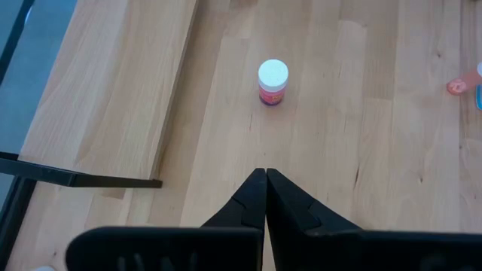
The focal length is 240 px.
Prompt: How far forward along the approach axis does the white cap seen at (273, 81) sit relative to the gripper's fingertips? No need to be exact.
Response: approximately 22 cm

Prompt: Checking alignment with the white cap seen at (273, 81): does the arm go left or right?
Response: right

